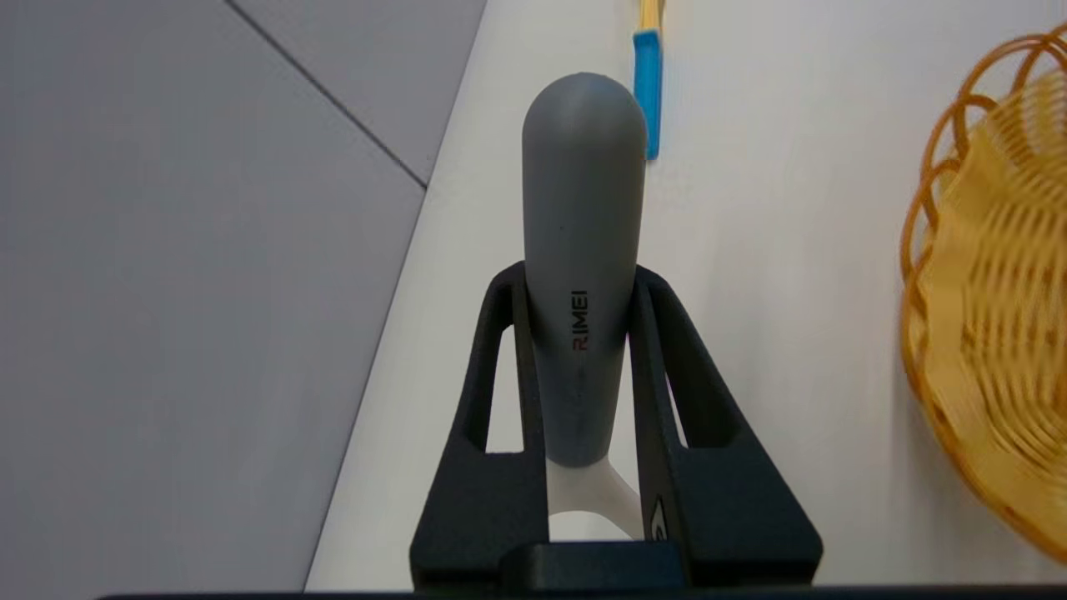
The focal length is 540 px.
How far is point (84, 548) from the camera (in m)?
0.199
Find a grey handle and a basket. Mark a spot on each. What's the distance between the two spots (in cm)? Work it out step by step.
Grey handle: at (583, 127), depth ≈ 9.0 cm
Basket: at (984, 307), depth ≈ 19.3 cm
Difference in the image plane ≈ 15.7 cm
Depth difference = 19.3 − 9.0 = 10.3 cm
Total distance = √(difference in the image plane² + depth difference²) = √(15.7² + 10.3²) = 18.8 cm
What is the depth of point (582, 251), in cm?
10.4
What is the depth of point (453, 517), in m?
0.067
